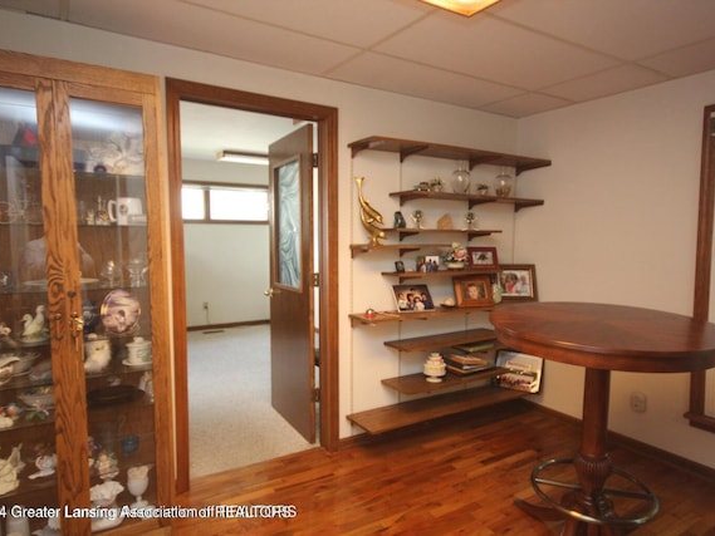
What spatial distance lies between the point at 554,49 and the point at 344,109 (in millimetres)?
1247

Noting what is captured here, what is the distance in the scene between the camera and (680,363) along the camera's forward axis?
1.46m

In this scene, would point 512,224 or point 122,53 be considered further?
point 512,224

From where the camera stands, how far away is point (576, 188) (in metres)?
3.15

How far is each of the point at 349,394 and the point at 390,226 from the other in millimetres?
1184

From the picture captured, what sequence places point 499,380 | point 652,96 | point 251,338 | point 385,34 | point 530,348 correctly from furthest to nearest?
point 251,338
point 499,380
point 652,96
point 385,34
point 530,348

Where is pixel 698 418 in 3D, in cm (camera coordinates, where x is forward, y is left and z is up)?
(248, -202, -90)

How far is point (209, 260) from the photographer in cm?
661

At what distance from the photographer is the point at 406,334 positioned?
313cm

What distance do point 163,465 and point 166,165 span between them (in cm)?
148

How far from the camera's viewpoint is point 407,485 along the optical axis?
2.45m

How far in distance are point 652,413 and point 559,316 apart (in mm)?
1410

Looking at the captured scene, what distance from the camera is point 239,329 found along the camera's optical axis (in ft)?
21.8

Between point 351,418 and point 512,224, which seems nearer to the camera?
point 351,418

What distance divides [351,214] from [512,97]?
1.44 m

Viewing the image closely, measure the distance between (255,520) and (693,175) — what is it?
3.14 m

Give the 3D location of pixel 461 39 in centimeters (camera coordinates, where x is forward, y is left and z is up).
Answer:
(211, -52, 113)

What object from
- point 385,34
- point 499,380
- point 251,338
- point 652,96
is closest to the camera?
point 385,34

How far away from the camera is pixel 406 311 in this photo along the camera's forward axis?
297 cm

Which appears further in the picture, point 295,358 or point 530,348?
point 295,358

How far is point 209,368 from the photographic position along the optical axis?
15.4 ft

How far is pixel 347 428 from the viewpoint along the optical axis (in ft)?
9.56

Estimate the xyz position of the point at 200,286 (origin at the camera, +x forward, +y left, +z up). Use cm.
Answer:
(653, 234, -28)
